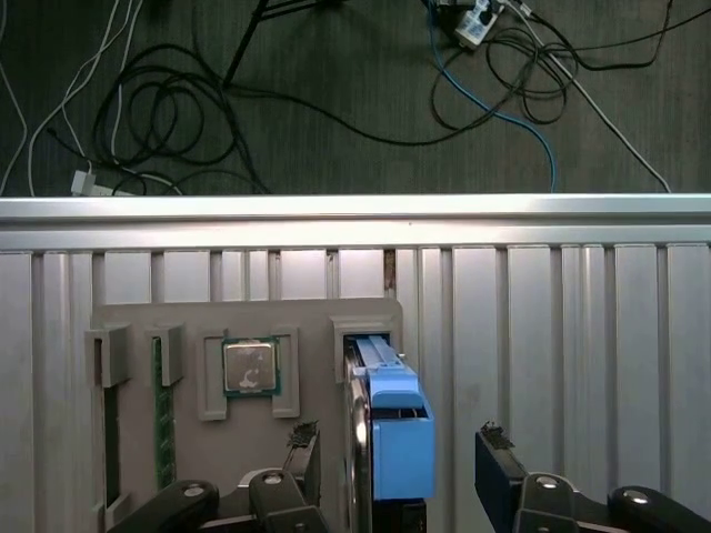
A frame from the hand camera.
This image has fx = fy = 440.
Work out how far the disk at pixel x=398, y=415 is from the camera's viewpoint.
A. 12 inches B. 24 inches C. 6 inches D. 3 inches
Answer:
C
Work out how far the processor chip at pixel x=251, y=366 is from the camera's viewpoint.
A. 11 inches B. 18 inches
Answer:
A
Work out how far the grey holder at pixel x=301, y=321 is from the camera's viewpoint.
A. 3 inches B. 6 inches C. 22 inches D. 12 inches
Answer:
D
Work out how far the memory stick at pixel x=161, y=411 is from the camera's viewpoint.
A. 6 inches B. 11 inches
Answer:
B
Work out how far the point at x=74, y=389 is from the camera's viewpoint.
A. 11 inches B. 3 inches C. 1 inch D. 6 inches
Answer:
A
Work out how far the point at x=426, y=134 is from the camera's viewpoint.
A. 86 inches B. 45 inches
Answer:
B
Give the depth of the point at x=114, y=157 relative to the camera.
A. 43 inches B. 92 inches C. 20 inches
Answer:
A
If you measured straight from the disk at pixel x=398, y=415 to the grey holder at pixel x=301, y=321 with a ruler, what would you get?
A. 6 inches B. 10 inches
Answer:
A
